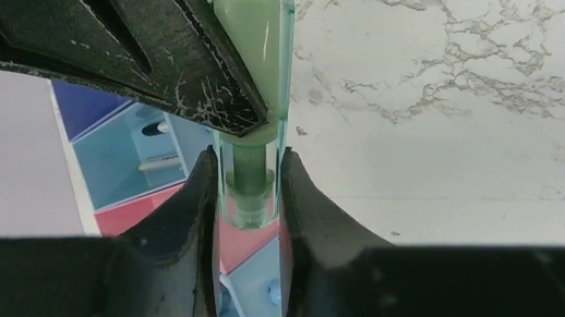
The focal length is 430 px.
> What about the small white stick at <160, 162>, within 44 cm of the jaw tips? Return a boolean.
true
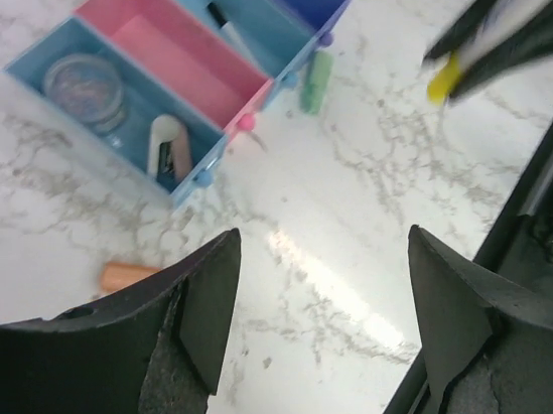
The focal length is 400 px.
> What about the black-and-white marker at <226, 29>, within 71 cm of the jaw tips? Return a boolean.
true
